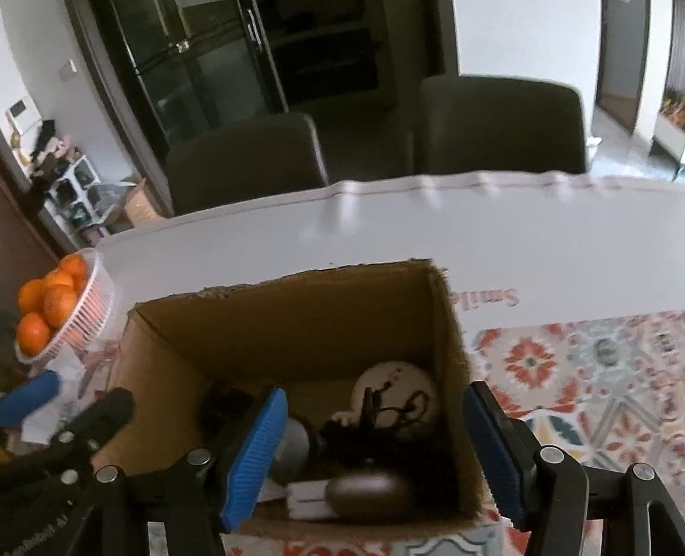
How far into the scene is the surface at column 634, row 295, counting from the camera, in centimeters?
I'd estimate 29.1 cm.
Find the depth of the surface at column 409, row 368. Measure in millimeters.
260 mm from the camera.
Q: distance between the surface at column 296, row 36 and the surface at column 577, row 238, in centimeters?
My estimate is 300.7 cm.
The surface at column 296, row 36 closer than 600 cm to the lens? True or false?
true
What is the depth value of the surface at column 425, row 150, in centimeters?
Roughly 66.5 cm from the viewpoint.
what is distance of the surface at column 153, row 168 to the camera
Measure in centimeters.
The surface at column 153, row 168 sits about 153.5 cm away.
